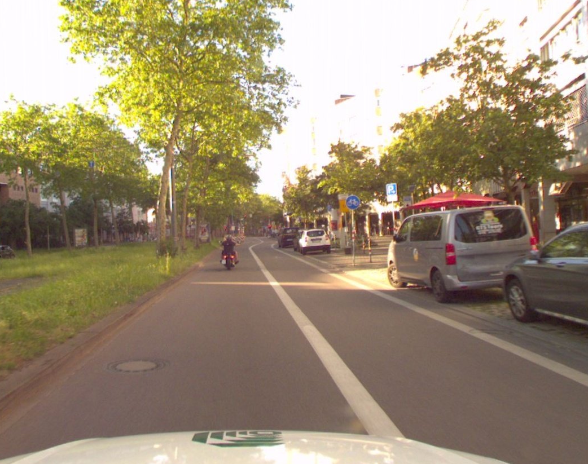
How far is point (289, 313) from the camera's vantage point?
34.8 ft

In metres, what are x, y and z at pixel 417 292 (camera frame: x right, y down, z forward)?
(2.90, 1.45, 13.76)

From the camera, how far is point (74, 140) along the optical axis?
48.0 metres

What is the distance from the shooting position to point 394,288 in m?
15.0

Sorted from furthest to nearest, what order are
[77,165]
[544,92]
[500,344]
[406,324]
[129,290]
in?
[77,165] > [544,92] > [129,290] > [406,324] > [500,344]

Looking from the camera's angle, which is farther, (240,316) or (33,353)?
(240,316)

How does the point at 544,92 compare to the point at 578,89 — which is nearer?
the point at 544,92

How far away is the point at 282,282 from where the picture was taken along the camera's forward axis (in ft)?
58.1

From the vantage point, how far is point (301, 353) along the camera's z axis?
695 cm

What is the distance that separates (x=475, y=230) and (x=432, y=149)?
10.4 meters

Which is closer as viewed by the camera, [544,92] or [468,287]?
[468,287]

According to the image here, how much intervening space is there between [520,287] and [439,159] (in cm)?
1329

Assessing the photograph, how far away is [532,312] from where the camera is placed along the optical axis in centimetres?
870

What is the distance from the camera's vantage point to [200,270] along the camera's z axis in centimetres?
2516

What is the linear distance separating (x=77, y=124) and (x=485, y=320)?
46233 mm

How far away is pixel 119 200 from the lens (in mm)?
69243

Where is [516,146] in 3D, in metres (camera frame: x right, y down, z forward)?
(7.85, -3.06, 20.88)

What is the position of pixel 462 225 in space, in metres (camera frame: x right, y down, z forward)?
(3.20, -0.14, 11.17)

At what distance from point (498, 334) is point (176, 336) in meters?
4.68

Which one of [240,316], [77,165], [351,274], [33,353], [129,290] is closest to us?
[33,353]

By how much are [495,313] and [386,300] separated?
2.76 meters

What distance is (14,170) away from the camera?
4200 centimetres

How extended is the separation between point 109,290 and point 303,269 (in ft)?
40.0
